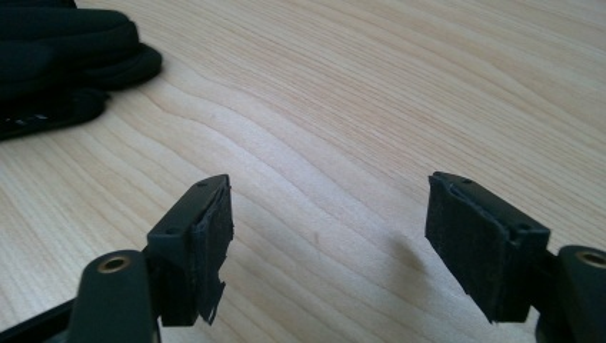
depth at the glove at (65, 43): 13.1 cm
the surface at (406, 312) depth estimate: 10.3 cm
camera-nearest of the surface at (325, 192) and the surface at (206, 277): The surface at (206, 277)
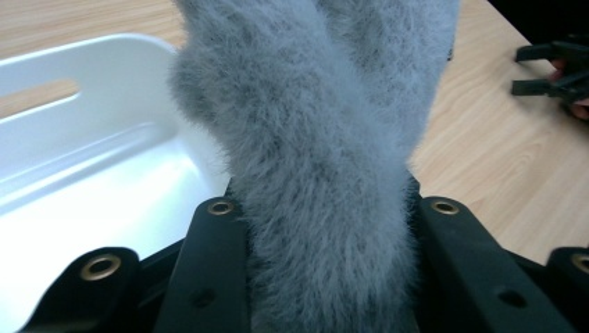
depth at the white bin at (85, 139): 23.4 cm
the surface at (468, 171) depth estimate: 35.9 cm
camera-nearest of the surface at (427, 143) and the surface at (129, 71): The surface at (129, 71)
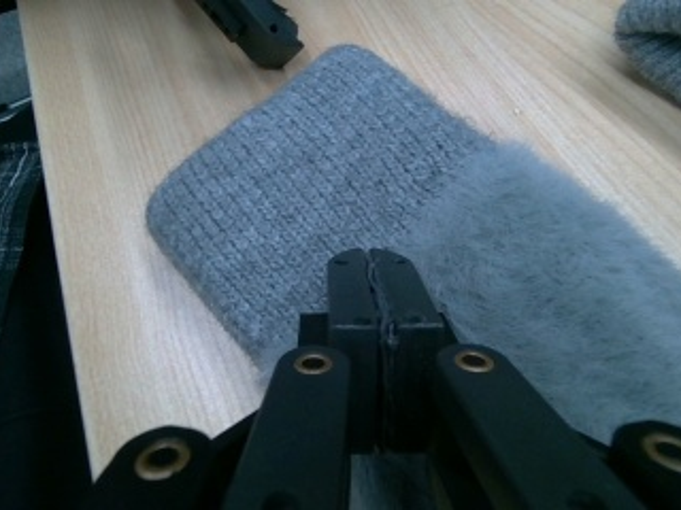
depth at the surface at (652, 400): 8.9 cm
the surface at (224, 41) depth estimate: 19.1 cm
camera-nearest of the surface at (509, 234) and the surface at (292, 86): The surface at (509, 234)
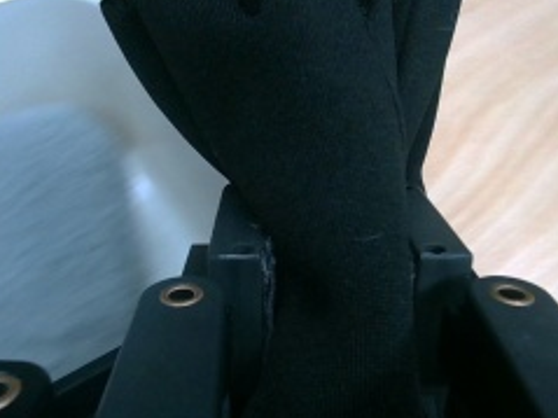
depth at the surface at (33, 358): 22.5 cm
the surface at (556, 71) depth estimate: 38.1 cm
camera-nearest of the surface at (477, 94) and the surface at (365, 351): The surface at (365, 351)
